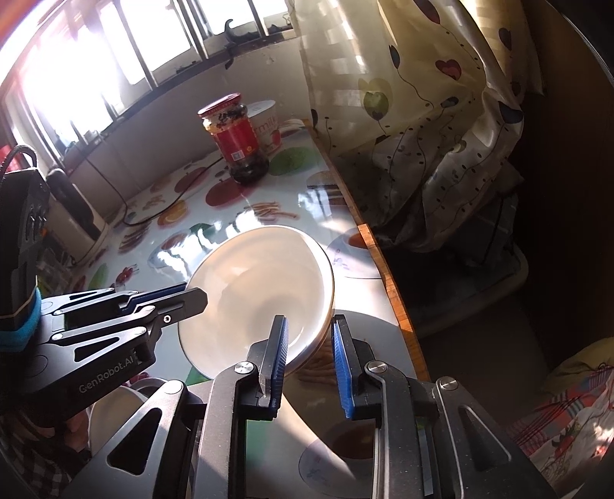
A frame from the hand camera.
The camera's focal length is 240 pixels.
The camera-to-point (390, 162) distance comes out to 36.7 cm.
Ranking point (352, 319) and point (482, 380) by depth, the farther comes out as point (482, 380).
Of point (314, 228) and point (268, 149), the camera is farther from point (268, 149).
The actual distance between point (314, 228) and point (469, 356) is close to 52.3 cm.
